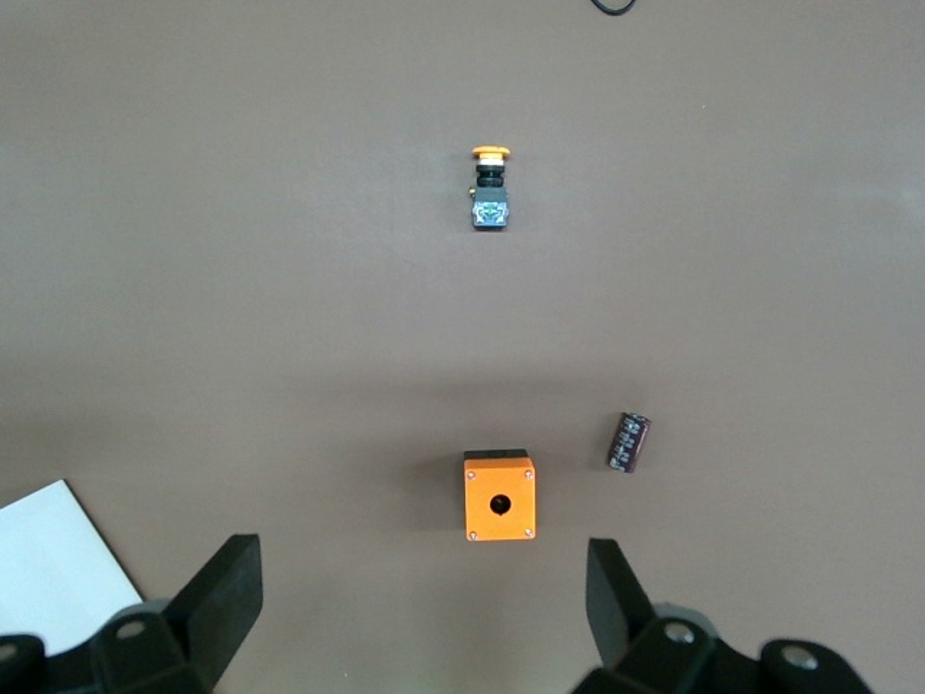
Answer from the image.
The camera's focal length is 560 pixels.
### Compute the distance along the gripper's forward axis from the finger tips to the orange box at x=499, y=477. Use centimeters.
40.2

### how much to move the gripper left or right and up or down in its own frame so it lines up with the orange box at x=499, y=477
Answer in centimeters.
4.9 right, 12.0 down

